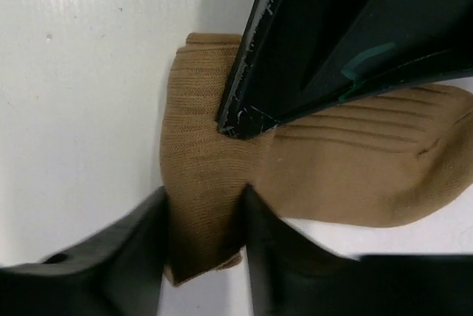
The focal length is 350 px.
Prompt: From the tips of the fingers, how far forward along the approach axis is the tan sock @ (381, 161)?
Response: 1.0 inches

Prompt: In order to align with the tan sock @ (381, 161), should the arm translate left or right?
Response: Right

